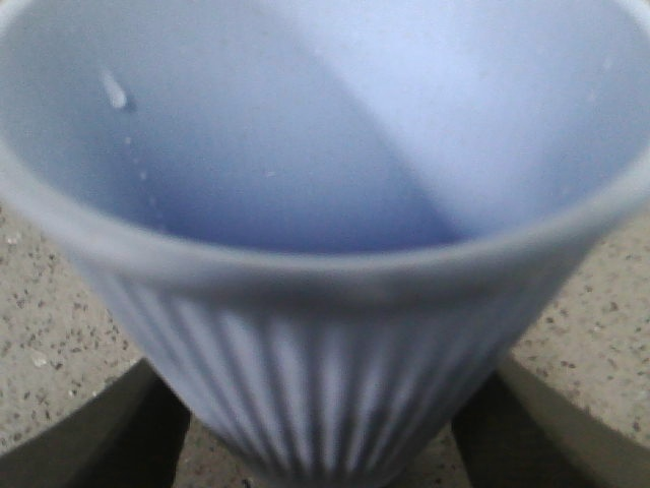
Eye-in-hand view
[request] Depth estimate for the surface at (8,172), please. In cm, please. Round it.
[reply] 7 cm.
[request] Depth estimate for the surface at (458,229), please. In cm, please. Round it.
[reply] 11 cm.
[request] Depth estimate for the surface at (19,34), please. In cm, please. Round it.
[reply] 7 cm.
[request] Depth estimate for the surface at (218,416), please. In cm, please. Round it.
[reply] 8 cm.
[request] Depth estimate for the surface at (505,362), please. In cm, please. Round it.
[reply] 10 cm.
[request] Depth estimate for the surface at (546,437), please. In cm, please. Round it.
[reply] 8 cm.
